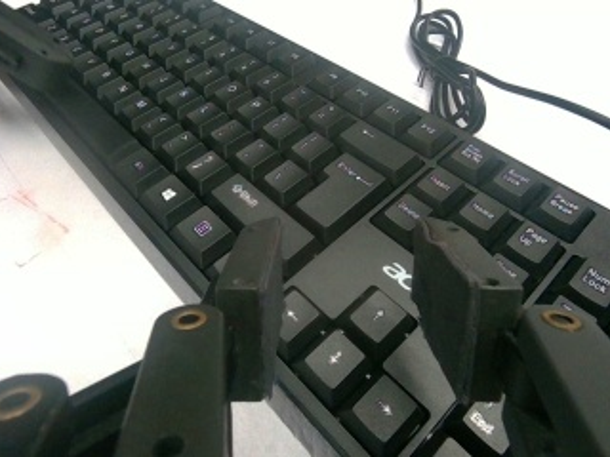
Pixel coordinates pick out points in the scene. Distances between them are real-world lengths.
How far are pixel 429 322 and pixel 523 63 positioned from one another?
0.22 m

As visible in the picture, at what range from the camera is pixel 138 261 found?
0.554 feet

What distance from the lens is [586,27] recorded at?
267mm

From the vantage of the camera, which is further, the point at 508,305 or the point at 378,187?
the point at 378,187

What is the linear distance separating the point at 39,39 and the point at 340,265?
0.20 metres

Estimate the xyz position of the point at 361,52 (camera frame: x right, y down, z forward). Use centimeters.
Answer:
(3.5, -11.0, 25.7)

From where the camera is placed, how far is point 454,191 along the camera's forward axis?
0.501 ft

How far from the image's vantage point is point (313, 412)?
116mm

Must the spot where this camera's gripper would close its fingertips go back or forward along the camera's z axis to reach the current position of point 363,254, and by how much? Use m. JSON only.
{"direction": "forward", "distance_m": 0.033}

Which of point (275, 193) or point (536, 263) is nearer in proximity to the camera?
point (536, 263)

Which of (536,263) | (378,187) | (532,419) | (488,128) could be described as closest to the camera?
(532,419)

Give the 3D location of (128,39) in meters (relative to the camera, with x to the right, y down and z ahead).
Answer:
(-0.104, -0.112, 0.244)

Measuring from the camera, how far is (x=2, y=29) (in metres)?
0.20

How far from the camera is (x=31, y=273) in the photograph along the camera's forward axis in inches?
6.60

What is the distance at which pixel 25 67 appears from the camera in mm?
211

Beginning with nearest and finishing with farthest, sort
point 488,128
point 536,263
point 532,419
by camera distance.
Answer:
point 532,419, point 536,263, point 488,128

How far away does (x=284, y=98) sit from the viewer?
0.19 m

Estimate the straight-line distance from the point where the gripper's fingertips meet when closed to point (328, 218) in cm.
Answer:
3.9

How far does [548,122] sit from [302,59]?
0.13 meters

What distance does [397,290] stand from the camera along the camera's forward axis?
5.34 inches

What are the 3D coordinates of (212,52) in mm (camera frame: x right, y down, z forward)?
(-50, -96, 225)

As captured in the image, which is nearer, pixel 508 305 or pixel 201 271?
pixel 508 305

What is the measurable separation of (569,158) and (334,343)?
15.1cm

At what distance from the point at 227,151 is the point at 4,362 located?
112 mm

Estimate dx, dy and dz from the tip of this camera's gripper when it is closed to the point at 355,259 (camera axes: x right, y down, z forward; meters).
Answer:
(0.007, 0.005, 0.031)

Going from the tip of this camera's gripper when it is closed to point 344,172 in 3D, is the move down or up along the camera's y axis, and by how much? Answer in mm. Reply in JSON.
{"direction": "up", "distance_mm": 28}

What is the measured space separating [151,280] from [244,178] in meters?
0.06
